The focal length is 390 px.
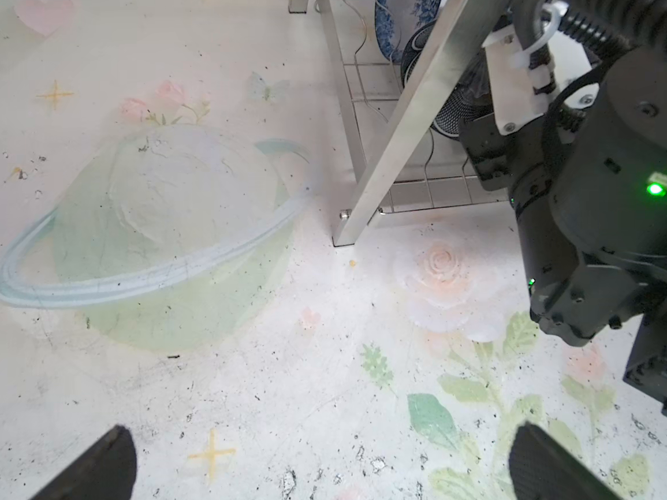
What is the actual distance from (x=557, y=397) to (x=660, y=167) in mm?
296

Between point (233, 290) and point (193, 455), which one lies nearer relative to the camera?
point (193, 455)

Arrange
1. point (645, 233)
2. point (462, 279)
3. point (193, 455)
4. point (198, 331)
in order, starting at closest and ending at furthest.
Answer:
point (645, 233) < point (193, 455) < point (198, 331) < point (462, 279)

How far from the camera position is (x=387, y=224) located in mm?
374

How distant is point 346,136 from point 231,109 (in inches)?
4.60

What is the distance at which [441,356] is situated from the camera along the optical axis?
345 mm

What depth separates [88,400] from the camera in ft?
0.936

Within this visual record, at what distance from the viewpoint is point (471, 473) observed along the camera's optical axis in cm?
32.2

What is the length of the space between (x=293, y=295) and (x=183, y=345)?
0.310 feet

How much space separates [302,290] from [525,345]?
8.25 inches

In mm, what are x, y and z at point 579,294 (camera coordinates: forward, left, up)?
(181, -112, -19)

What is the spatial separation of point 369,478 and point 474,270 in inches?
7.62

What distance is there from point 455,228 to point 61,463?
1.196 feet

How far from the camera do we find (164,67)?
379mm

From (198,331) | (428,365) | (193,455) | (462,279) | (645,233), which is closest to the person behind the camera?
(645,233)

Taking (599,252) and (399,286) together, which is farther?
(399,286)

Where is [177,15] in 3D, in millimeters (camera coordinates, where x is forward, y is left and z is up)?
(401, 167, 235)

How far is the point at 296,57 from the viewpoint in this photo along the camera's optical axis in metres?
0.414

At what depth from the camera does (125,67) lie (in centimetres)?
37.1

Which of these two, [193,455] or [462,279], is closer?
[193,455]

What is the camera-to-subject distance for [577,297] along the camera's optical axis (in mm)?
182

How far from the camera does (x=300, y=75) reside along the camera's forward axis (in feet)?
1.337

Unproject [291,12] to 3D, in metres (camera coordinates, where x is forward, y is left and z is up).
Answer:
(0.431, 0.048, 0.253)
